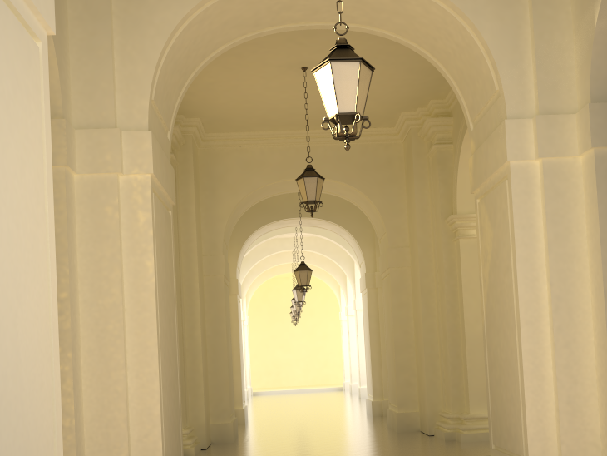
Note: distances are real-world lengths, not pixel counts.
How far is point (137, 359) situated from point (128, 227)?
128 centimetres

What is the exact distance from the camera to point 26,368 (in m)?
3.46

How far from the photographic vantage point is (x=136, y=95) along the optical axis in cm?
749

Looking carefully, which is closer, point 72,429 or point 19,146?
point 19,146

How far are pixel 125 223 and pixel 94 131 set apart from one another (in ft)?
3.01

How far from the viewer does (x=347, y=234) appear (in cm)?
2084

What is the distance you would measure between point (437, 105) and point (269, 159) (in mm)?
3818

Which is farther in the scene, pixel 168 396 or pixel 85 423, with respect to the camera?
pixel 168 396

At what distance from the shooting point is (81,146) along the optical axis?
724 centimetres

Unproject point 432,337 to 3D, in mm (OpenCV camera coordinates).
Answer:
(2630, 2213, 14577)

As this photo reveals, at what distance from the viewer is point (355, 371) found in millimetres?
32464

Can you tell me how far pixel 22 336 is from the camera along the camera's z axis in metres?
3.45

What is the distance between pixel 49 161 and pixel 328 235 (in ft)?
71.6

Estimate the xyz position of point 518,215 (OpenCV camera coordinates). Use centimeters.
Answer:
(218, -12, 737)

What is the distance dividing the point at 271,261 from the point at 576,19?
86.5ft

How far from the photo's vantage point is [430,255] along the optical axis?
48.8 ft

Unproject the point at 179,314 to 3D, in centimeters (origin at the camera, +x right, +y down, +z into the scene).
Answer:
(-239, 166, 1402)

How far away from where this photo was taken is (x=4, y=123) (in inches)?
138

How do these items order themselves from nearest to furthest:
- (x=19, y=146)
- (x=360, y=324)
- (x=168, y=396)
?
1. (x=19, y=146)
2. (x=168, y=396)
3. (x=360, y=324)

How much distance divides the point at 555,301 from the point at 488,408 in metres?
1.87

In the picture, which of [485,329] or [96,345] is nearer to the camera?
[96,345]

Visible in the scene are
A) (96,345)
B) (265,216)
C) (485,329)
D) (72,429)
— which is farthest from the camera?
(265,216)

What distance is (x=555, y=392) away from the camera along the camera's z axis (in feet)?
23.0
